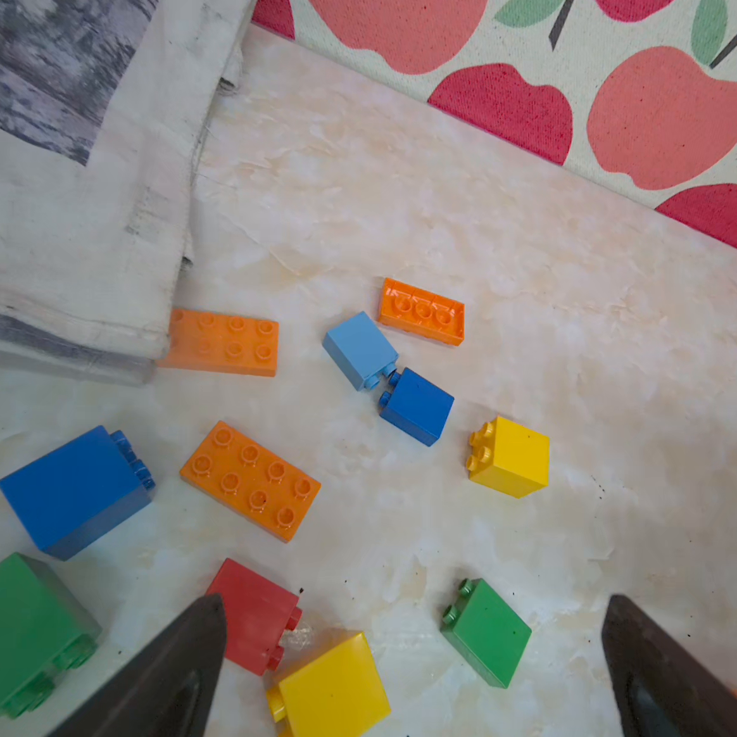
- Suppose the photo fades out column by column, beginning on the left. Is the blue brick @ (73, 494) gone before the middle of the picture?
(A) no
(B) yes
- B
- If a tool sits on the right side of the green brick @ (14, 631) in the camera's view and pushes it sideways, will the green brick @ (14, 631) move away from the gripper?
(A) yes
(B) no
- A
- If I flick the green brick @ (14, 631) sideways toward whichever left-or-right border of the image is farthest, does it go right or left?
(A) left
(B) right
- B
- In the camera image, is it false that the blue brick @ (73, 494) isn't on the yellow brick @ (508, 463)'s left?
(A) yes
(B) no
- A
- A list sorted from nearest to farthest from the camera puts the yellow brick @ (508, 463) before the blue brick @ (73, 494). Is that order wrong or correct?
(A) wrong
(B) correct
- A
- Reading the photo right to left like a line of Arabic text, do you come to the yellow brick @ (508, 463) before or after the photo's centre?
(A) after
(B) before
- B
